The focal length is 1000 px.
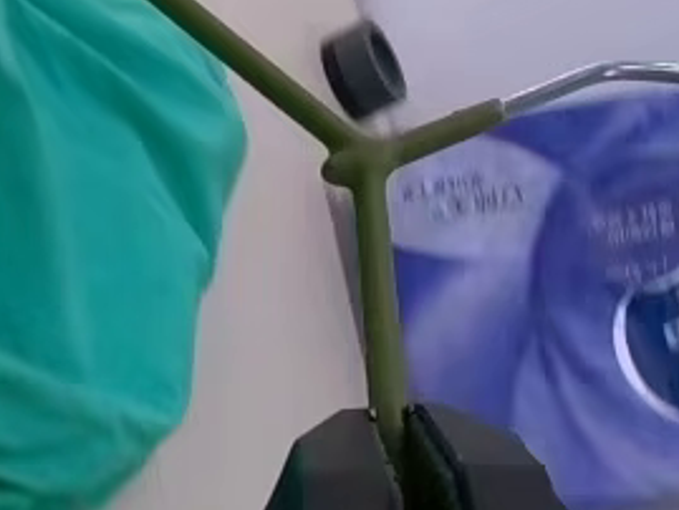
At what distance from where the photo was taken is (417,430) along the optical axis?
93 millimetres

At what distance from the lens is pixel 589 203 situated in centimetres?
57.6

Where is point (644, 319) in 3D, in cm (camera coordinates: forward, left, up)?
(55.1, -16.7, -3.6)

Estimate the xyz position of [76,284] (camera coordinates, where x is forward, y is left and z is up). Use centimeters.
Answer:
(29.5, 7.8, -0.9)

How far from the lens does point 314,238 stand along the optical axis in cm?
57.2

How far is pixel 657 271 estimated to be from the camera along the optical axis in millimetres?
561

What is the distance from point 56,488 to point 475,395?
0.312 meters

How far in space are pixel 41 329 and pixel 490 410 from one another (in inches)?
12.22

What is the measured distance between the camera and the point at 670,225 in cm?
57.1

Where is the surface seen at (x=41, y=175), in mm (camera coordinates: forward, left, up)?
(294, 88, 23)

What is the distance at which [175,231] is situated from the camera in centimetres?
34.8

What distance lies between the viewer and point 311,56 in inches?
26.43

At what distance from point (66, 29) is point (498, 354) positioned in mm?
298

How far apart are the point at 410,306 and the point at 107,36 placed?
0.252m

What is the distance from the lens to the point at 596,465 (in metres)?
0.522

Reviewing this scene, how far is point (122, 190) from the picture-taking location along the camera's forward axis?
0.331 m

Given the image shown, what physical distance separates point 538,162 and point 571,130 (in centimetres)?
2.9
